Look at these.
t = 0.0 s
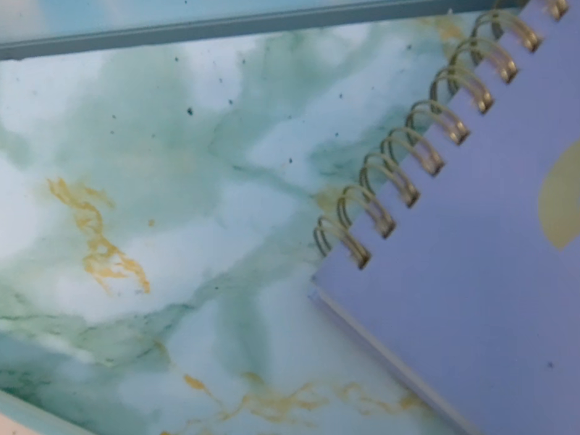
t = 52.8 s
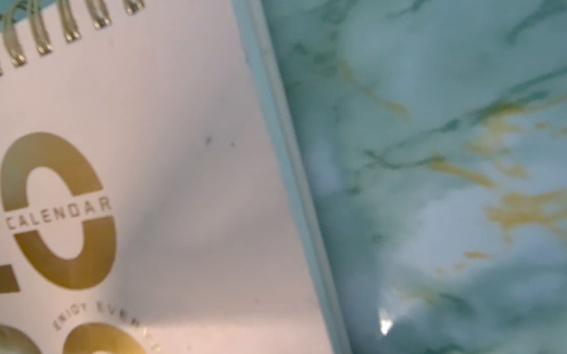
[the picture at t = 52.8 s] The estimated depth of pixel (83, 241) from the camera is 10.4 centimeters.
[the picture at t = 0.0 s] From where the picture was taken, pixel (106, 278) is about 10.8 centimeters away.
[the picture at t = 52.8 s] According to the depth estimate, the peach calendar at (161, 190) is 9.4 centimeters from the camera.
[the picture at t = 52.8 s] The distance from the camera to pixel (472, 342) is 9.4 centimeters.
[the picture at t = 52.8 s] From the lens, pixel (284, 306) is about 9.4 centimeters away.
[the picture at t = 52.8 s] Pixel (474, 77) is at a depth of 7.9 centimeters.
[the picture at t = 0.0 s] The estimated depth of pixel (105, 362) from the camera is 10.3 centimeters.
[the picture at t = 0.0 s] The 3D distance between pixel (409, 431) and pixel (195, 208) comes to 7.5 centimeters.
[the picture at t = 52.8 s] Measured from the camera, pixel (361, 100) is 8.5 centimeters away.
